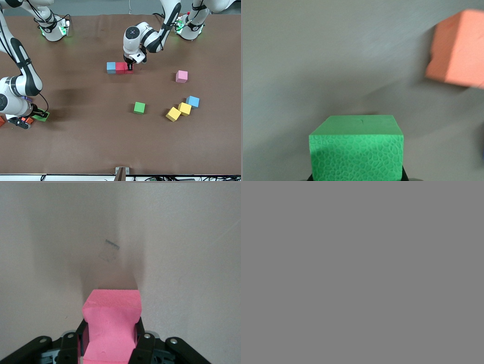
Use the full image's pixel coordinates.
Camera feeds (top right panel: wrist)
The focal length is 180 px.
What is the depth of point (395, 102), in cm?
21.8
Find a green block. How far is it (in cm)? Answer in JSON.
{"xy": [356, 162], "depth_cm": 11.4}
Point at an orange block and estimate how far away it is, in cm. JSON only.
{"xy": [473, 49], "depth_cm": 15.3}
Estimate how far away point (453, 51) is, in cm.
15.2
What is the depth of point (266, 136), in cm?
22.0
